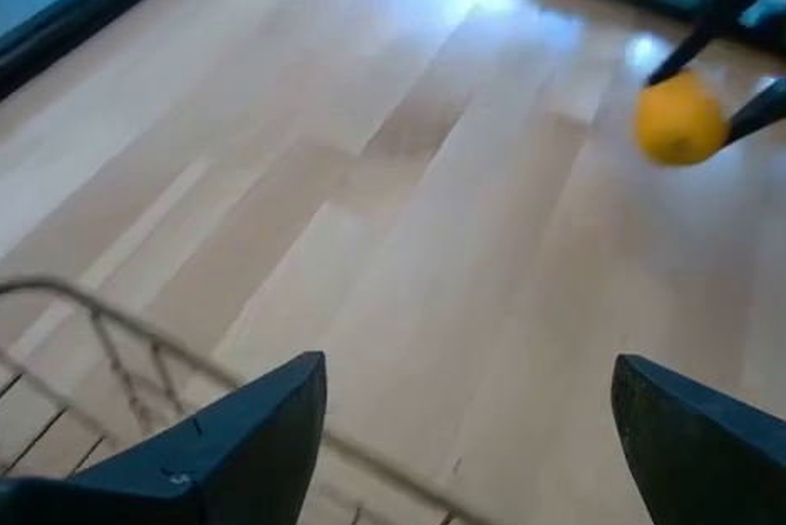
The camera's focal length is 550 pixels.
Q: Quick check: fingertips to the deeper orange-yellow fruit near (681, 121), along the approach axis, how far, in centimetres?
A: 24.2 centimetres in the pointing direction.
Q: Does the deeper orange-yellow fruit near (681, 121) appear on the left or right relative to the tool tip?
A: Right, that's it.
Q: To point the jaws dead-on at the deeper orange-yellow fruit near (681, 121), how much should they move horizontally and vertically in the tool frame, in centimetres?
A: It's 14.8 centimetres right and 4.1 centimetres up in the gripper's frame.
